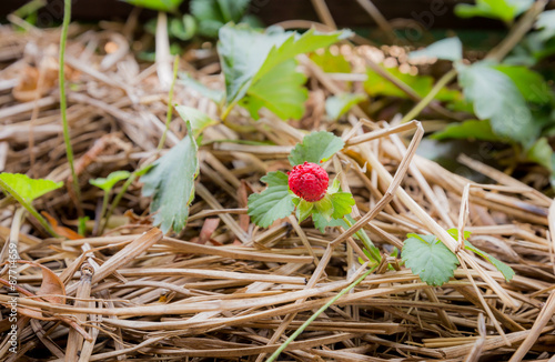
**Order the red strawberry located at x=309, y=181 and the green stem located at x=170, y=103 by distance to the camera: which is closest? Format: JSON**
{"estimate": "red strawberry"}

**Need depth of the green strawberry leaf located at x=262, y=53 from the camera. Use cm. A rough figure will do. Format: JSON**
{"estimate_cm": 21}

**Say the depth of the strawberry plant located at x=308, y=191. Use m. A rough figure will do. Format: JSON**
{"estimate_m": 0.15}

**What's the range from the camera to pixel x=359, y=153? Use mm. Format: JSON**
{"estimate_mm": 191}

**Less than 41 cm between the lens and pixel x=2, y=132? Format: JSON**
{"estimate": true}

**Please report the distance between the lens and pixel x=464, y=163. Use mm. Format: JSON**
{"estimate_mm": 228}

